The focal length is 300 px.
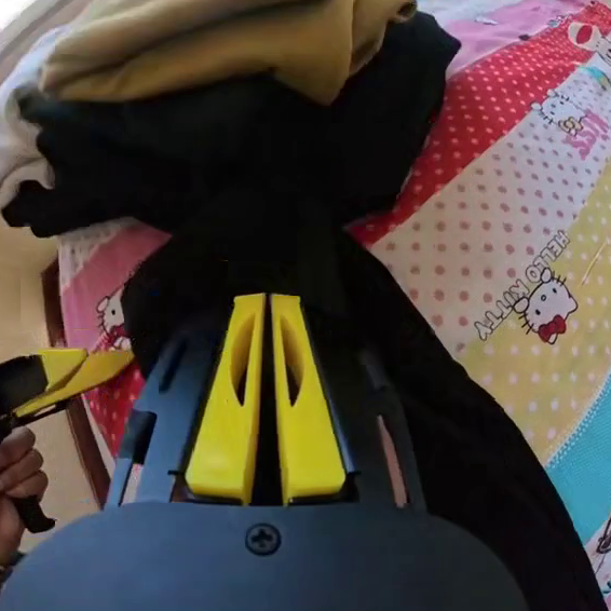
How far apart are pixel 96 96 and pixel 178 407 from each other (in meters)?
0.173

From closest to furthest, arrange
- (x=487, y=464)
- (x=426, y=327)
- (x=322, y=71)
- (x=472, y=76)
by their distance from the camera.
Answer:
1. (x=322, y=71)
2. (x=487, y=464)
3. (x=426, y=327)
4. (x=472, y=76)

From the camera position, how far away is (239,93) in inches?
5.07

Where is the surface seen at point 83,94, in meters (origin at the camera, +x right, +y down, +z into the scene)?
(-0.121, -0.123, 0.117)

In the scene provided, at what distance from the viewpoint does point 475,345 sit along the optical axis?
0.203 meters

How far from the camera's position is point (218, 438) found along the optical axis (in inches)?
2.59

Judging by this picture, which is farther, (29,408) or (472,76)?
(472,76)

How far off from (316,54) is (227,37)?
0.141 feet

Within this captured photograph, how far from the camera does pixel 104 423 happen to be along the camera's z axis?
0.241m

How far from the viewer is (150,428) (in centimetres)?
6.7

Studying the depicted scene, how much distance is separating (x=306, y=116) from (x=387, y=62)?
9.3cm

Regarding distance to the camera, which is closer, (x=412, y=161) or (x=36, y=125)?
(x=36, y=125)

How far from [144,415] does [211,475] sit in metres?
0.025

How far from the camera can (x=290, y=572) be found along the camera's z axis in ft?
0.129

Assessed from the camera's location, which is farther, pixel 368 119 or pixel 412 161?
pixel 412 161

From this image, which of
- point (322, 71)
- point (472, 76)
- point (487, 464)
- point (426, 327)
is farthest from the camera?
point (472, 76)

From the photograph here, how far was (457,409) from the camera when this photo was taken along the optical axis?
178 mm

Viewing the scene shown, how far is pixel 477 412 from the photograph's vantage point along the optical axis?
0.176 metres

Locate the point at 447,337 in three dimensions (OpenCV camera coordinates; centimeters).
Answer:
(10.3, 2.2, 20.9)

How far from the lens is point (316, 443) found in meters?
0.068

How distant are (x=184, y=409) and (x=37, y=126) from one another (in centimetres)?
22.7

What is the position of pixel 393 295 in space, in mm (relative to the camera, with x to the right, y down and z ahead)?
(62, -7, 210)

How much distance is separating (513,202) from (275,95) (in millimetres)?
219
